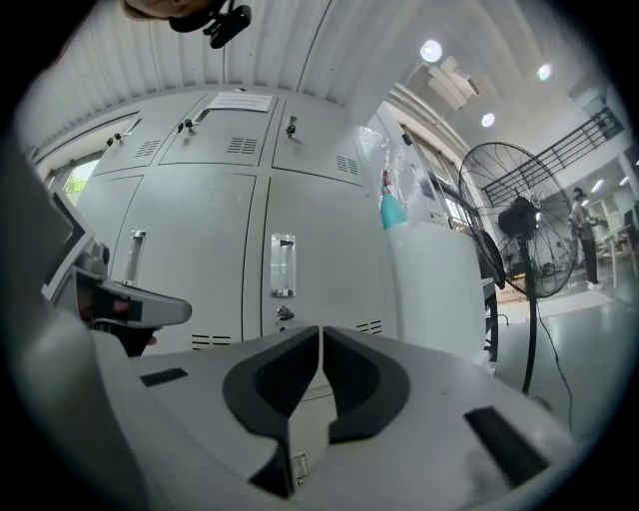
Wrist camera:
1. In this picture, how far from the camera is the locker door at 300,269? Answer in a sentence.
Its depth is about 26.3 cm.
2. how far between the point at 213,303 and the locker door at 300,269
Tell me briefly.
Around 15.8 cm, point to point.
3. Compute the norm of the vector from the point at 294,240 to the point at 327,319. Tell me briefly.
Around 15.7 cm, point to point.
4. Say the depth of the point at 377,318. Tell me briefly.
Estimated at 29.6 cm.
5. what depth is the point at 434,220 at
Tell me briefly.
129.1 cm, roughly.
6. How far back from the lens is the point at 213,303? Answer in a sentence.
It's about 20.7 cm away.
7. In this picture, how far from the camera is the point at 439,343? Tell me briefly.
Somewhere near 27.8 cm.
